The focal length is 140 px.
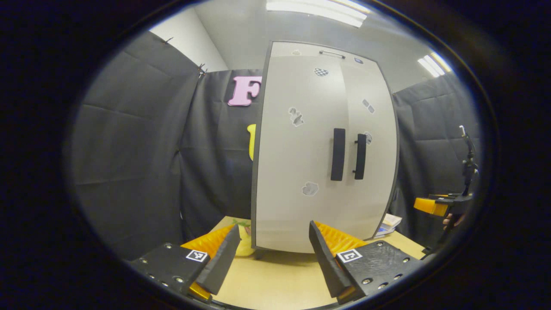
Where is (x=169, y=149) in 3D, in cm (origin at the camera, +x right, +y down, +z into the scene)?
(-70.7, -5.8, 71.5)

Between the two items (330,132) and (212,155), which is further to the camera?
(212,155)

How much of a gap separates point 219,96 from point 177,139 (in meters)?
0.486

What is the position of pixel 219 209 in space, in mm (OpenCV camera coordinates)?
(-418, 451, 899)

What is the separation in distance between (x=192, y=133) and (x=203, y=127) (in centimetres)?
9.6

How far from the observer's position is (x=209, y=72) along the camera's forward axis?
905 mm

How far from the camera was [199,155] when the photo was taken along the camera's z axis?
0.866m

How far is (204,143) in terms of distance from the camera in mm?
877

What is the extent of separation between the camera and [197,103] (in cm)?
86.5

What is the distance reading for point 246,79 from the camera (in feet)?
3.079

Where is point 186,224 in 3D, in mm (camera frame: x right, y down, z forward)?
(-713, 616, 804)

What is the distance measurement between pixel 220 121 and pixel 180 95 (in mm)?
416

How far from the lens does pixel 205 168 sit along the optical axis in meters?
0.872

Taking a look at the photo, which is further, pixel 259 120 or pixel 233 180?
pixel 233 180

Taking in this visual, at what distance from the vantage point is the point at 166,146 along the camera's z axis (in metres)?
0.687

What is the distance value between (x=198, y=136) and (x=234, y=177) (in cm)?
42.8

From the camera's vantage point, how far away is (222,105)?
3.016ft

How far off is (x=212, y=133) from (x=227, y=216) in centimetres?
71.6

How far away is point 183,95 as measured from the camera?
0.771m

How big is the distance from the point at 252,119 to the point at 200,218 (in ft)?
3.056
